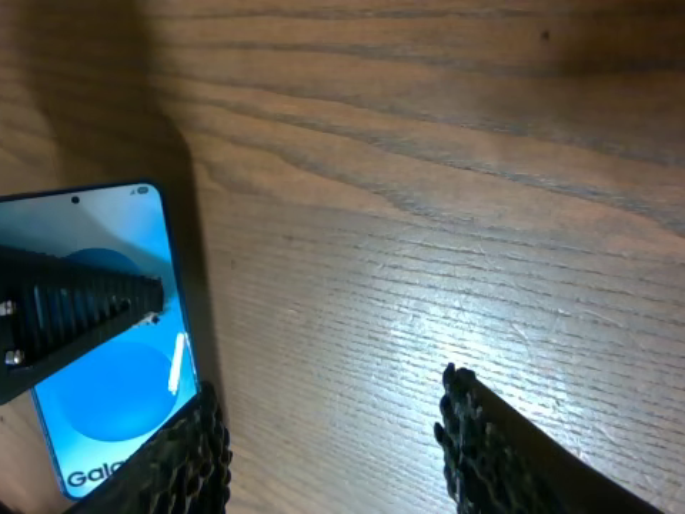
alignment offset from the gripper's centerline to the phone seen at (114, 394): Left by 101mm; down by 87mm.
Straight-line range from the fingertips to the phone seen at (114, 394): 170mm.
